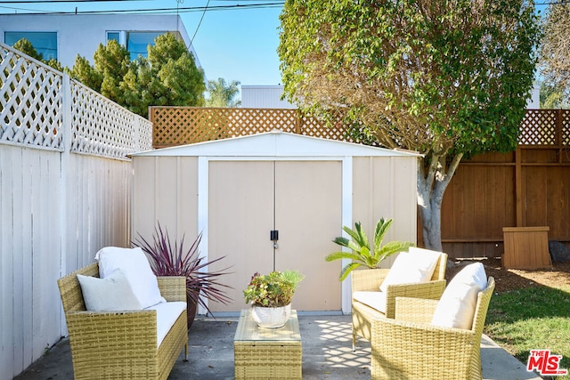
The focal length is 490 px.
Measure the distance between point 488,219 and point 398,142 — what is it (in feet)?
7.29

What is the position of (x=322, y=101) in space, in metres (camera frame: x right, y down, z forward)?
(0.58, -1.37, 7.55)

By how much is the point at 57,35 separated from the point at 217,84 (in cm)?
1463

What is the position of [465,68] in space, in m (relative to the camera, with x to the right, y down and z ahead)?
(2.42, -1.63, 6.61)

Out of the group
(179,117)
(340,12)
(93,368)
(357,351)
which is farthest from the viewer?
(179,117)

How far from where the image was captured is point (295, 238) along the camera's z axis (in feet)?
18.6

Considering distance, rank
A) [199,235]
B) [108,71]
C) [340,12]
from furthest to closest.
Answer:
1. [108,71]
2. [340,12]
3. [199,235]

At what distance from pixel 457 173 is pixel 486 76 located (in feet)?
7.01

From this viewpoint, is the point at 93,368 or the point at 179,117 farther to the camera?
the point at 179,117

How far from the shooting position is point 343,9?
21.6 feet

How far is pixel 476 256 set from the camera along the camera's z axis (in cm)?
870

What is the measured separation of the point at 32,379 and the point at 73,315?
1068mm

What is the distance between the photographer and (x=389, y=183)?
5695mm

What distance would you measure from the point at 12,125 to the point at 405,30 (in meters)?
4.99

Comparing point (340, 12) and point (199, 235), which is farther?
point (340, 12)

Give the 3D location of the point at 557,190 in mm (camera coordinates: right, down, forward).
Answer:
(4832, 16, 8703)

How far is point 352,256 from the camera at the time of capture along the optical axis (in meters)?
5.11

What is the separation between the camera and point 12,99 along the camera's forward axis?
3.79 m

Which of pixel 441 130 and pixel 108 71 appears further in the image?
pixel 108 71

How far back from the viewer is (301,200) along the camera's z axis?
5.68 meters

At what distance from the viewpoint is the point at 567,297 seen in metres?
5.99

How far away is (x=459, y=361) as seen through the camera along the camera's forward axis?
9.59ft

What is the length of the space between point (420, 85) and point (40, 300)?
17.0 ft
